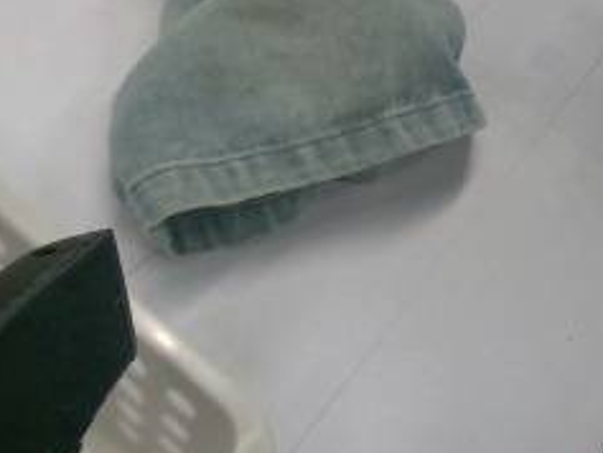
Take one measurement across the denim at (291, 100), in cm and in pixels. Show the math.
Real span ≈ 15.0 cm
Edge pixels: (110, 139), (456, 66)
Span in pixels = sqrt((456 - 110)^2 + (139 - 66)^2) = 354 px
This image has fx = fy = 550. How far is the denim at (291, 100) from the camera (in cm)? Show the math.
Distance from the camera = focal length * real span / span in pixels = 550 * 15.0 / 354 = 23.3 cm
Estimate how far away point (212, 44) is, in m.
0.21
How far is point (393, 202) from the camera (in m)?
0.28
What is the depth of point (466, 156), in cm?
31.3
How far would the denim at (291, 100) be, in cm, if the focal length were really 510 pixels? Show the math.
Distance from the camera = focal length * real span / span in pixels = 510 * 15.0 / 354 = 21.6 cm
